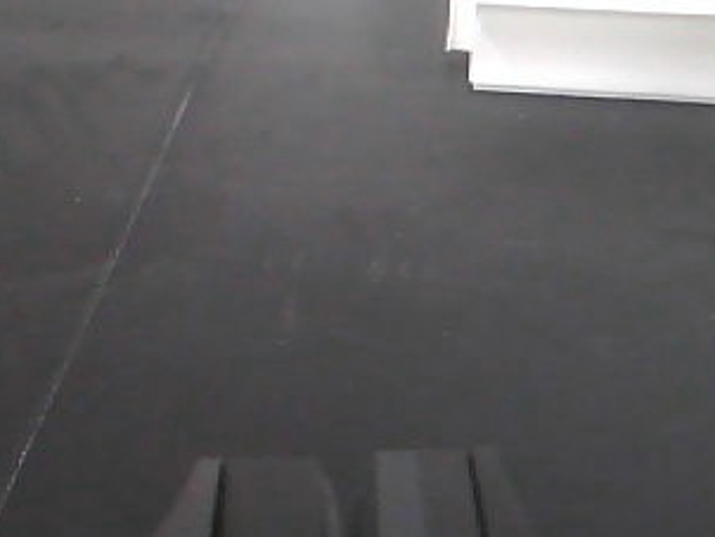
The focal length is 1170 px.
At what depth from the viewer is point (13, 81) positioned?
1.823ft

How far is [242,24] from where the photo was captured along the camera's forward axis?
2.051 feet

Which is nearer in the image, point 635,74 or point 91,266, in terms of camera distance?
point 91,266

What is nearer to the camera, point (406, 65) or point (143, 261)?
point (143, 261)

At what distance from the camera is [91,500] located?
0.33 metres

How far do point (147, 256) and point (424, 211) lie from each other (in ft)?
0.37

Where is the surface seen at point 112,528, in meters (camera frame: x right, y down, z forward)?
(-0.067, 0.071, 0.317)

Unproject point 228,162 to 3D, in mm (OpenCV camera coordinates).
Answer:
(-55, -46, 495)

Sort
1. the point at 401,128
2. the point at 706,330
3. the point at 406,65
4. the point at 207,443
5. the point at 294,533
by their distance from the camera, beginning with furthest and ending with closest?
the point at 406,65, the point at 401,128, the point at 706,330, the point at 207,443, the point at 294,533

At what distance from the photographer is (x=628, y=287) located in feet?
1.39

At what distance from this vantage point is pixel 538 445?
0.35m

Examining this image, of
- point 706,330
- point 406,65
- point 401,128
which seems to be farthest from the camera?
point 406,65

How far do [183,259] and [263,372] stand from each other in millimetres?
75

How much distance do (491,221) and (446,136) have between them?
75mm

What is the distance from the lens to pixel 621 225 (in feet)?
1.52

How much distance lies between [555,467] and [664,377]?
61mm

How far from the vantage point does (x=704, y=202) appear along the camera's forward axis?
480mm

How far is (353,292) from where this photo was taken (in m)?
0.42

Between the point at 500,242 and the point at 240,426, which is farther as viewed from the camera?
the point at 500,242

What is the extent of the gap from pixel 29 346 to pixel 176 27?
0.28 metres

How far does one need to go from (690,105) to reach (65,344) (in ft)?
1.07

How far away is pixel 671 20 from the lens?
0.53 m

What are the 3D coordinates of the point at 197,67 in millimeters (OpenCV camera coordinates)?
(-80, -101, 577)
